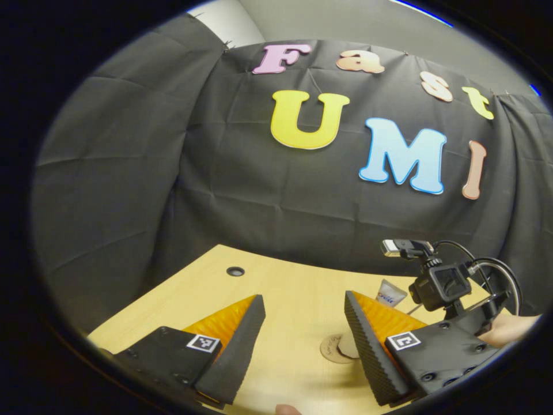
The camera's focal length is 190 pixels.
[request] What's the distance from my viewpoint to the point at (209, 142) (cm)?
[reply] about 86.5 cm
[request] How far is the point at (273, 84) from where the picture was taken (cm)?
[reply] about 79.2 cm
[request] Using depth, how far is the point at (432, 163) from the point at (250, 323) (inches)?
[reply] about 37.8 in
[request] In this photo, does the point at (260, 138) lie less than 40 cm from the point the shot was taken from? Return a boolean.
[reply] false
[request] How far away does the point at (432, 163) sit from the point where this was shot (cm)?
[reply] about 60.1 cm
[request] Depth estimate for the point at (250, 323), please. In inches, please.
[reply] about 4.0 in
